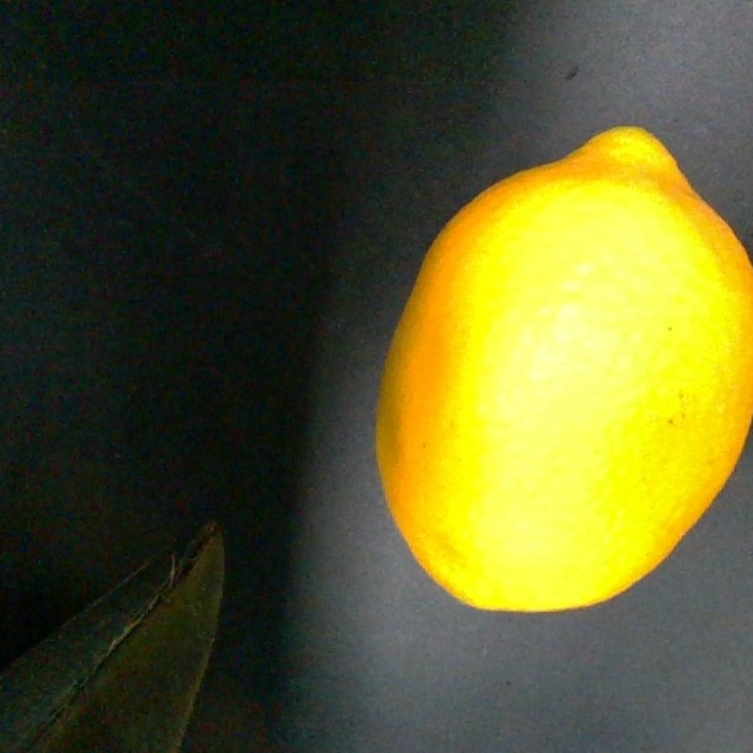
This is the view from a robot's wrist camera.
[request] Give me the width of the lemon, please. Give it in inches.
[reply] 2.8 in
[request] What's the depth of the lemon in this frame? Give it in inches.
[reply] 3.6 in
